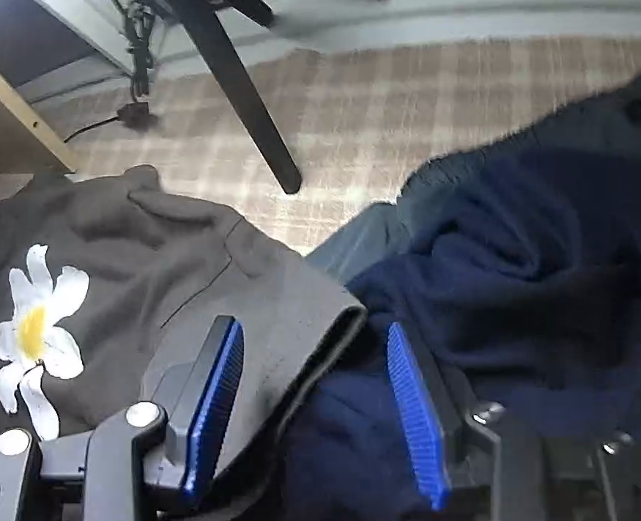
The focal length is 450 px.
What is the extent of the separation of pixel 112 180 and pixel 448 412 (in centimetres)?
36.4

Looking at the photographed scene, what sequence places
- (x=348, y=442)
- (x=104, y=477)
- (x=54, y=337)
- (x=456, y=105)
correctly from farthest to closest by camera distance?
1. (x=54, y=337)
2. (x=456, y=105)
3. (x=348, y=442)
4. (x=104, y=477)

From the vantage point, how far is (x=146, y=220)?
0.32m

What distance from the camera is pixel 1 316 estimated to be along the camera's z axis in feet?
1.34

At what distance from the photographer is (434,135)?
239 mm

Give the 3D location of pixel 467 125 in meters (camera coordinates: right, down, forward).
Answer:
(0.081, -0.073, 0.231)

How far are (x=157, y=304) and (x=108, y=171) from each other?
176mm

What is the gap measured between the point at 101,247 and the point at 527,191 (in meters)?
0.33

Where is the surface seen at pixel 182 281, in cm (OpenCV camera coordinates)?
(-8.7, 1.4, 27.6)

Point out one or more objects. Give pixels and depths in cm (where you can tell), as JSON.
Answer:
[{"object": "plaid blanket", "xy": [387, 104], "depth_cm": 26.0}, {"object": "navy garment", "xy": [570, 309]}]

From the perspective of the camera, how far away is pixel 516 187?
122mm

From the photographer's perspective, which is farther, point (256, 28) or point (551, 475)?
point (256, 28)

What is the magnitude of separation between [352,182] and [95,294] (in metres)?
0.22

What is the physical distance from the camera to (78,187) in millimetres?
392

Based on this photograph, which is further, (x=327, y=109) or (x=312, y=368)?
(x=327, y=109)

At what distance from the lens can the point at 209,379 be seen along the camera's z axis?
0.10 meters

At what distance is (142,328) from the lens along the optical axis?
0.28 meters

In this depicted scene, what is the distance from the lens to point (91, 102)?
45.3 centimetres
